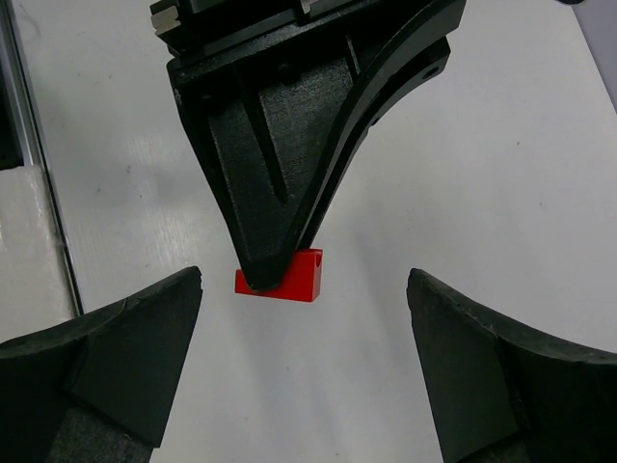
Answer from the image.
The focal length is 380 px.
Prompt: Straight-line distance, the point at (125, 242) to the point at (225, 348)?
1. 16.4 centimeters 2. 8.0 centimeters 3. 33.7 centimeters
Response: 1

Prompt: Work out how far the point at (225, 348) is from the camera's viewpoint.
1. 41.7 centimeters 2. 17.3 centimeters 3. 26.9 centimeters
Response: 1

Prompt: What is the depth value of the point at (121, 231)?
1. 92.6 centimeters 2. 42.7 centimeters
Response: 2

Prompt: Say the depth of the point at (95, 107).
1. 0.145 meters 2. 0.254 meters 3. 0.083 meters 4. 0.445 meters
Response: 4

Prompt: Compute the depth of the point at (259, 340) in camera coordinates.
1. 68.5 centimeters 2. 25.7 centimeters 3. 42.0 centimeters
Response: 3

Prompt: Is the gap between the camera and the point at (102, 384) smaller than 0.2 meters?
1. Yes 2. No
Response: 1

